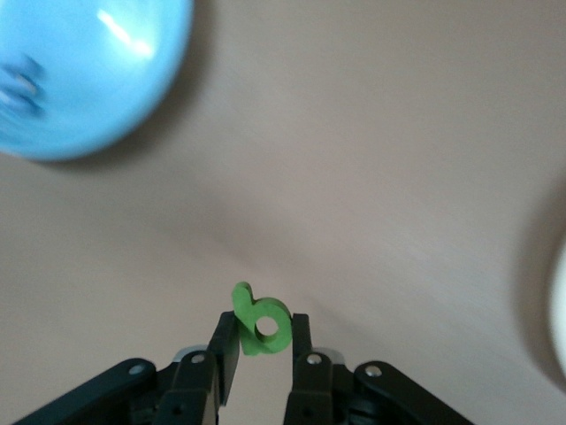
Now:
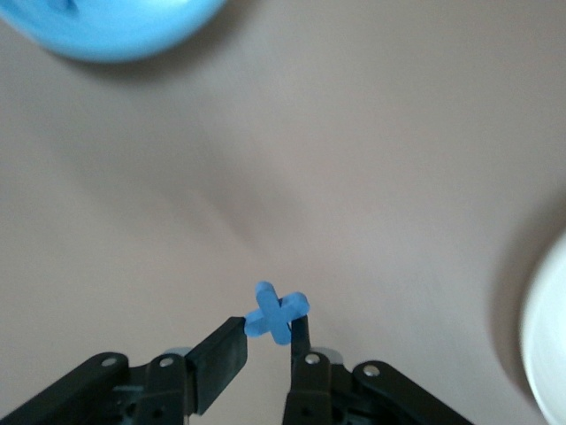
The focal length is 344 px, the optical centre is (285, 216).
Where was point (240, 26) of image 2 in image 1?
[206, 101]
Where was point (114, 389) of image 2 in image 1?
on the gripper
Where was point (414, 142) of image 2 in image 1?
[403, 175]
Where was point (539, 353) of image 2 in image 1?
out of view
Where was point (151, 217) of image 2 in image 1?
[159, 303]
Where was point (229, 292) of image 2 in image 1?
[251, 363]
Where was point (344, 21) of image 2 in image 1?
[305, 73]
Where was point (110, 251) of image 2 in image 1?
[127, 345]
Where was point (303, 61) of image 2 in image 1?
[274, 121]
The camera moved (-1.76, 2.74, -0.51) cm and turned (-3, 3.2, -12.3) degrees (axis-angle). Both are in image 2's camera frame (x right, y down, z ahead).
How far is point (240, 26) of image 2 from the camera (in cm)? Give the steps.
In image 1: (206, 101)
Lens distortion: small
Corrected for the turn = (206, 101) rotated by (3, -3.2, 12.3) degrees = (213, 62)
Disparity in y = 62 - 26 = 36 px
Pixels from centre = 62 - 216 = -154 px
Depth = (focal length × move down - pixels from centre × move ahead) / disparity = (344 × 2.74 - (-154) × (-0.51)) / 36 = (942.56 - 78.54) / 36 = 864.02 / 36 = 24.0 cm
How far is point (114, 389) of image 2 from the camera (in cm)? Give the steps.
In image 1: it moves with the camera, so can't triangulate
Depth by eye ≈ 10.1 cm
